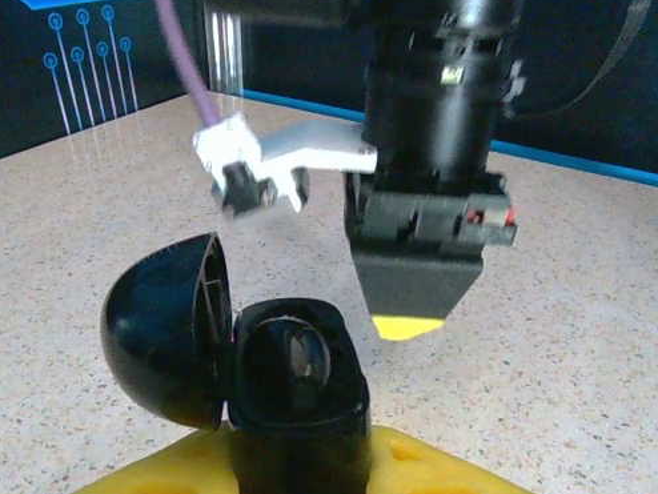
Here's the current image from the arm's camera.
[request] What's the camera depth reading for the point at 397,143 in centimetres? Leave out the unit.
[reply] 21.8
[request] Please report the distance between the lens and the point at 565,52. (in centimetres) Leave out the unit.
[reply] 59.1
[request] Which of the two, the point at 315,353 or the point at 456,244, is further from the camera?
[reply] point at 456,244
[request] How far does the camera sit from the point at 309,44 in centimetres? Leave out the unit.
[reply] 74.4
